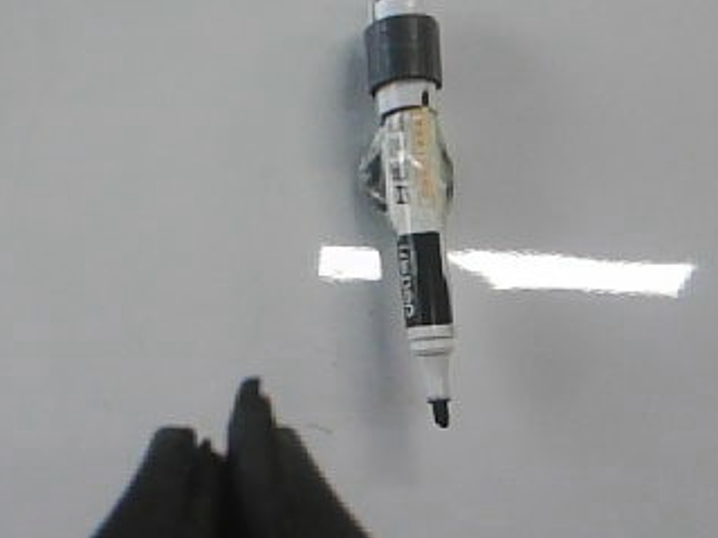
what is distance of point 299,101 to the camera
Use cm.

around 36.5 cm

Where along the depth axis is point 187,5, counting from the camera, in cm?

around 36.5 cm

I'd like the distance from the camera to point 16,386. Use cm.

around 34.7 cm

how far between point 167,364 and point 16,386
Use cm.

around 4.9 cm

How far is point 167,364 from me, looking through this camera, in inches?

around 13.9 in

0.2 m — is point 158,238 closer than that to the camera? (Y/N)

N

